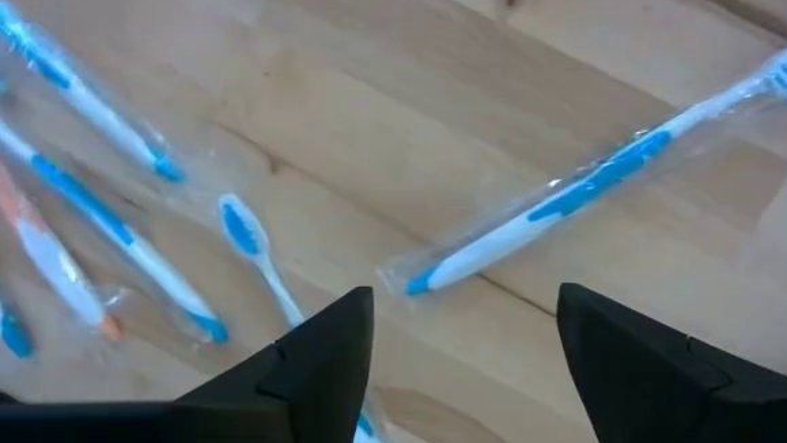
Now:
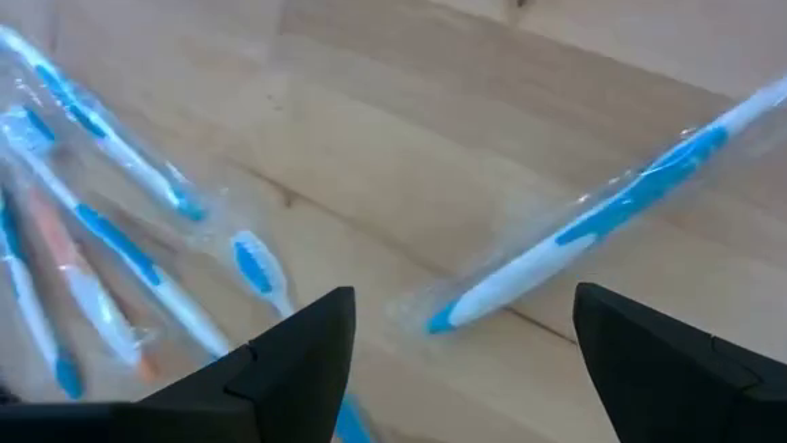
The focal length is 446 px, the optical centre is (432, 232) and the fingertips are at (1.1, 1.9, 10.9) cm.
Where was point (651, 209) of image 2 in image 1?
[609, 195]
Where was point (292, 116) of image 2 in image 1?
[284, 83]
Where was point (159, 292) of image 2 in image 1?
[132, 252]
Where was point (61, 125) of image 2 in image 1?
[13, 71]
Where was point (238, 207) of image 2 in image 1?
[221, 169]
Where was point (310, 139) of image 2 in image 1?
[300, 108]
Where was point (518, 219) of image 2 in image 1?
[495, 196]
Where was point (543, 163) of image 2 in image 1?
[519, 148]
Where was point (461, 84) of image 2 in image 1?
[451, 72]
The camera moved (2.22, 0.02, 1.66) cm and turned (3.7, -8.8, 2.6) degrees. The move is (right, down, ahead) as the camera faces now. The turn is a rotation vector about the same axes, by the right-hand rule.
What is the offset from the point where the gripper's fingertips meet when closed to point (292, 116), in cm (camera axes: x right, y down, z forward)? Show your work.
Same point in image 1: (284, 83)
Lens distortion: small
With the camera's turn undone = (284, 83) rotated by (-3.7, 8.8, -2.6) degrees = (353, 124)
Parallax in x = 353 - 292 = 61 px
Pixels from centre = 353 - 432 = -79 px
Depth = (focal length * move right - pixels from centre * move ahead) / parallax = (446 * 2.22 - (-79) * 1.66) / 61 = (990.12 - (-131.14)) / 61 = 1121.26 / 61 = 18.4 cm
Right of the camera = (x - centre x) * depth / focal length = (292 - 432) * 18.4 / 446 = -5.8 cm
Down from the camera = (y - centre y) * depth / focal length = (116 - 232) * 18.4 / 446 = -4.8 cm
Offset = (right, down, depth) - fingertips = (-5.8, -4.8, 18.4) - (1.1, 1.9, 10.9) = (-6.9, -6.7, 7.5) cm
Between the fingers? no
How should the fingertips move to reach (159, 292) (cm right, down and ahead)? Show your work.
Same point in image 1: (132, 252)
Lens distortion: small
With the camera's turn undone = (132, 252) rotated by (-3.7, 8.8, -2.6) degrees = (223, 289)
Parallax in x = 223 - 159 = 64 px
Pixels from centre = 223 - 432 = -209 px
Depth = (focal length * move right - pixels from centre * move ahead) / parallax = (446 * 2.22 - (-209) * 1.66) / 64 = (990.12 - (-346.94)) / 64 = 1337.06 / 64 = 20.9 cm
Right of the camera = (x - centre x) * depth / focal length = (159 - 432) * 20.9 / 446 = -12.8 cm
Down from the camera = (y - centre y) * depth / focal length = (292 - 232) * 20.9 / 446 = 2.8 cm
Offset = (right, down, depth) - fingertips = (-12.8, 2.8, 20.9) - (1.1, 1.9, 10.9) = (-13.9, 0.9, 10.0) cm
Between the fingers? no
